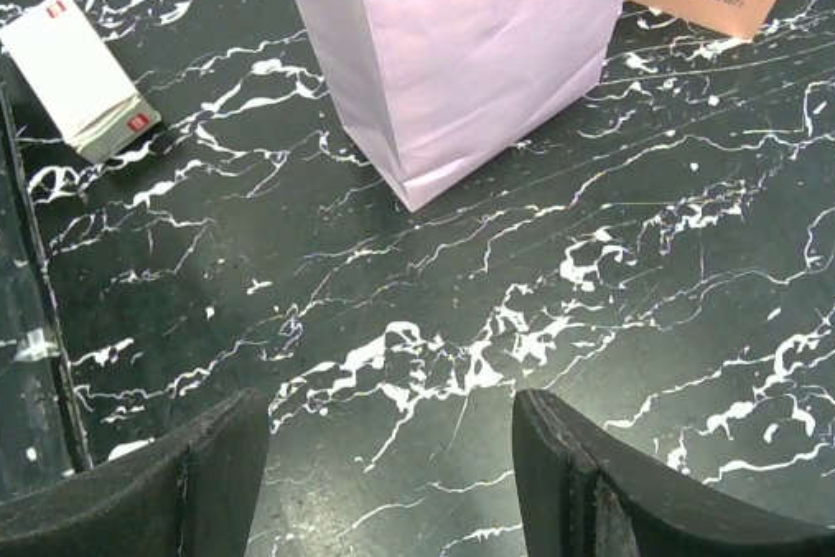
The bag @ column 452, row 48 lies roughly 0.180 m from the fingertips.
